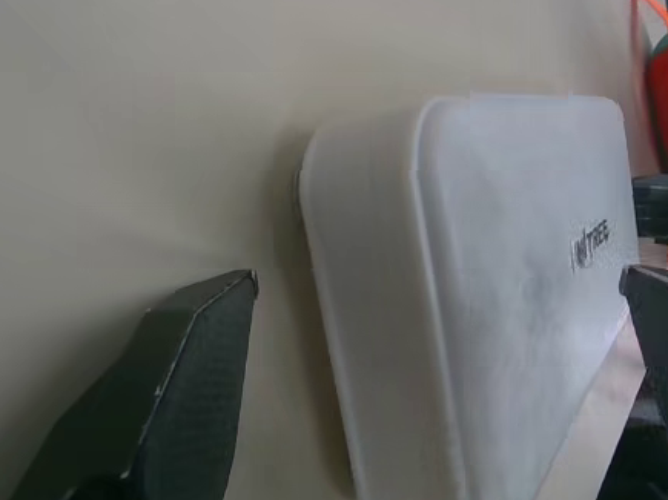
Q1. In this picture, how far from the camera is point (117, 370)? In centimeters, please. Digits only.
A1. 6.7

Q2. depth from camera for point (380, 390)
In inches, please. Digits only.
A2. 4.0

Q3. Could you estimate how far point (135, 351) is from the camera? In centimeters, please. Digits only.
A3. 6.9

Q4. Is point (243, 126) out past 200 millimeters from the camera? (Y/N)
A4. N

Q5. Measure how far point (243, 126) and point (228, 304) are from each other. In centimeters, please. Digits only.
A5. 3.6

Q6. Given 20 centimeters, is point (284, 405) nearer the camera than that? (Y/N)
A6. Y

